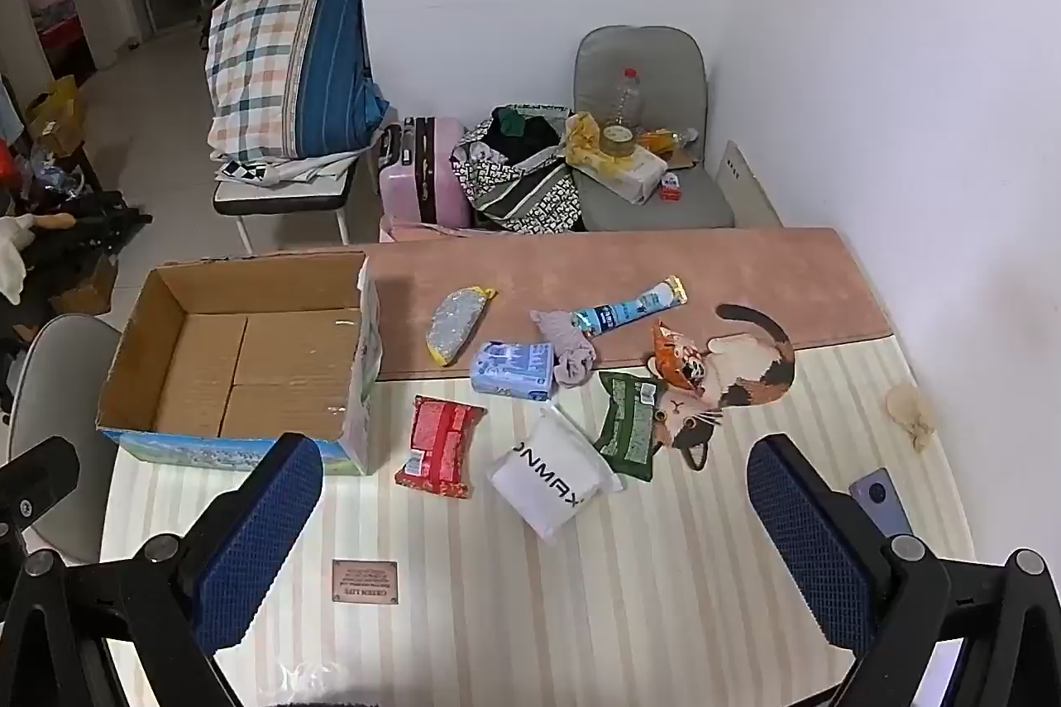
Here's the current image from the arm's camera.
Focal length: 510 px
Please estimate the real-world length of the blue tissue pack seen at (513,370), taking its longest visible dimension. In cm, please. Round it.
roughly 10 cm
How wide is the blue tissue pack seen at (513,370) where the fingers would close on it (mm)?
roughly 66 mm
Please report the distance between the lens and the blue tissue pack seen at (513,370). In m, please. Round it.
roughly 0.60 m
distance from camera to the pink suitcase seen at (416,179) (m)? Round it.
roughly 1.26 m
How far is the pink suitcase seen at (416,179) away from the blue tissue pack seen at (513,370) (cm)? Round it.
roughly 80 cm
